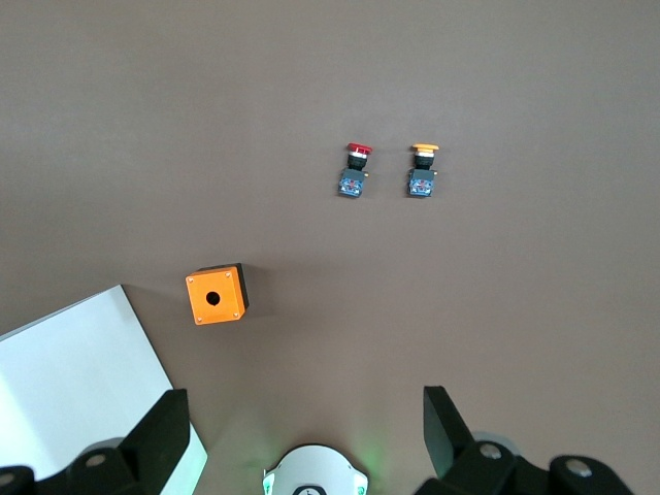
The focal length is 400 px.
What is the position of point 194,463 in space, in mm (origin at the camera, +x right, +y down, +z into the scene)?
(-231, 360, 664)

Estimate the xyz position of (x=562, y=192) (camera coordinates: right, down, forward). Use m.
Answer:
(0.362, -0.090, 0.624)

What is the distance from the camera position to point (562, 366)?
67.3 cm

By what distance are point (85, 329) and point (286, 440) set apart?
386 millimetres

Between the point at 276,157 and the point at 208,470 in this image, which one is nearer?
the point at 276,157

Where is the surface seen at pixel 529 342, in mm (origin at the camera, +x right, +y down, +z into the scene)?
(332, 158, 667)

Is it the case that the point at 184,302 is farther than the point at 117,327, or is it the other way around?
the point at 184,302

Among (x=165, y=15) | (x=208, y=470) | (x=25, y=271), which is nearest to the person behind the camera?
(x=165, y=15)

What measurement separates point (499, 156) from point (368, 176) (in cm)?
20.5

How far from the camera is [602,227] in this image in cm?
63.1

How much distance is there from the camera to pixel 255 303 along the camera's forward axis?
0.670 m

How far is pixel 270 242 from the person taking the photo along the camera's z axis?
0.652 meters

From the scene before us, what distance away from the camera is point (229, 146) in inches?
24.74

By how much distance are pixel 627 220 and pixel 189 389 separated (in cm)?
78.2

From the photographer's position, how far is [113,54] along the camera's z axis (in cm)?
61.0

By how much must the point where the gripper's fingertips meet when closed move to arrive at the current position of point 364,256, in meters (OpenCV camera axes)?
(0.063, -0.048, 0.487)

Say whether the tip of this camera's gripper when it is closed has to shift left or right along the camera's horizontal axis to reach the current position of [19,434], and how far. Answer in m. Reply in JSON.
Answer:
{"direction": "left", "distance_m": 0.304}

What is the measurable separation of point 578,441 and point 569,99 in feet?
1.900

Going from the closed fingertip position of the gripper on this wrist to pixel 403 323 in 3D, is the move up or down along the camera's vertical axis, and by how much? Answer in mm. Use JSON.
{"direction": "down", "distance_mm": 64}

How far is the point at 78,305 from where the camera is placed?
1.810 ft

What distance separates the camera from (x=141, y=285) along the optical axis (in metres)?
0.670

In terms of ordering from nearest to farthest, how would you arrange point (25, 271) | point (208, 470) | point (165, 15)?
point (165, 15), point (25, 271), point (208, 470)

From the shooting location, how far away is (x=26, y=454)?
1.305ft

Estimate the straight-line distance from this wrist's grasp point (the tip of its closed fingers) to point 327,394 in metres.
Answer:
0.565

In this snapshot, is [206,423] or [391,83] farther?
[206,423]

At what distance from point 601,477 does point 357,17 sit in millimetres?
638

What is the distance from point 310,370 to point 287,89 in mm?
463
